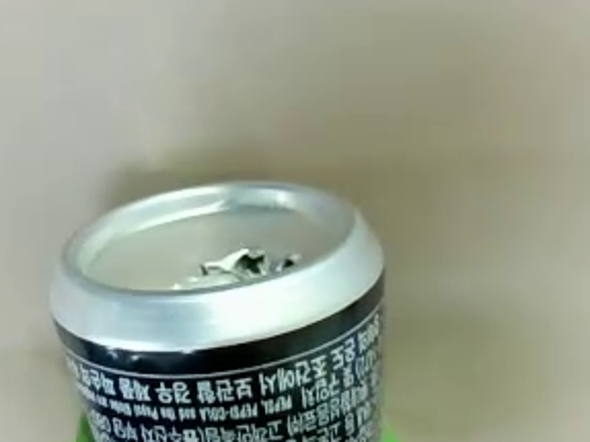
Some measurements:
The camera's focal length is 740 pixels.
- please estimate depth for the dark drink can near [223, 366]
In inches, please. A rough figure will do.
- 4 in.
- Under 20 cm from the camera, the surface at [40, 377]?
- Yes.
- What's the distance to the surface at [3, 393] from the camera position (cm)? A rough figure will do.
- 15 cm.
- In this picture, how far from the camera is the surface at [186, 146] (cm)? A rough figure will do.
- 13 cm.
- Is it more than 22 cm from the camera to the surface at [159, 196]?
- No.
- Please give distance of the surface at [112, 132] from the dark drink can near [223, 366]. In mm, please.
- 54 mm.
